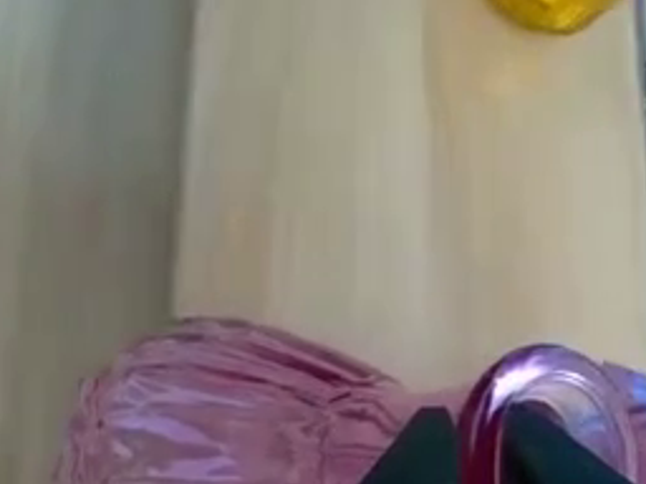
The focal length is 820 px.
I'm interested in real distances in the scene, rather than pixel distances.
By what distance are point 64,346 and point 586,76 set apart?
0.24 metres

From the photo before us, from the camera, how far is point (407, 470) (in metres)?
0.08

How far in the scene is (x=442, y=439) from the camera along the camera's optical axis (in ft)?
0.30

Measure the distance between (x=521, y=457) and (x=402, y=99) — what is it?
23.9 centimetres

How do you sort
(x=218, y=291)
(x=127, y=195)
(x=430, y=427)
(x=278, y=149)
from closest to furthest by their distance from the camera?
(x=430, y=427), (x=218, y=291), (x=278, y=149), (x=127, y=195)

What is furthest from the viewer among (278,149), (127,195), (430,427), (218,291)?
(127,195)

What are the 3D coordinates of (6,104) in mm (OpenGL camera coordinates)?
(-111, 48, -304)

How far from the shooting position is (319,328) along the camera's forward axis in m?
0.27

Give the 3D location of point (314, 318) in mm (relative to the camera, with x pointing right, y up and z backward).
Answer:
(-2, -26, -272)

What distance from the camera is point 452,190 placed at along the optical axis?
0.31 m

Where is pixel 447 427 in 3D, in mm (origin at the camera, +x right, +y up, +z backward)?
(15, -22, -94)

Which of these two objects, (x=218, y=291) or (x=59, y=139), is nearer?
(x=218, y=291)

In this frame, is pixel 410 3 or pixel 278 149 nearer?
pixel 278 149

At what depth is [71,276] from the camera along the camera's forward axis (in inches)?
11.54

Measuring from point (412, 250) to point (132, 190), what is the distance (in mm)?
105

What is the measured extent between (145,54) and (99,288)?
0.10 metres

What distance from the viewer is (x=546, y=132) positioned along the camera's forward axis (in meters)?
0.33

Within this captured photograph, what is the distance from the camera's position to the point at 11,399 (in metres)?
0.27

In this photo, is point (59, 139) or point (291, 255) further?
point (59, 139)

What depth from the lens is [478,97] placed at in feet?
1.06

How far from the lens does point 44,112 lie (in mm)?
308

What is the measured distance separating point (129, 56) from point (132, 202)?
0.06 metres
